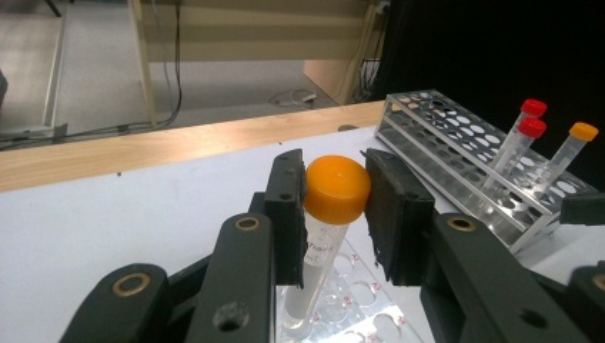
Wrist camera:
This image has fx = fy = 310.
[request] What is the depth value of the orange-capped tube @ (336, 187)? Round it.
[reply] 0.10 metres
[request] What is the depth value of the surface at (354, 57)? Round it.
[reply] 1.80 metres
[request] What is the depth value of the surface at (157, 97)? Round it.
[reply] 1.72 metres
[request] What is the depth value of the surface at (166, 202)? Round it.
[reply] 0.31 metres
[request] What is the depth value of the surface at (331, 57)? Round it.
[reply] 1.77 metres
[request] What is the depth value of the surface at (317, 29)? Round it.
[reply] 1.62 metres
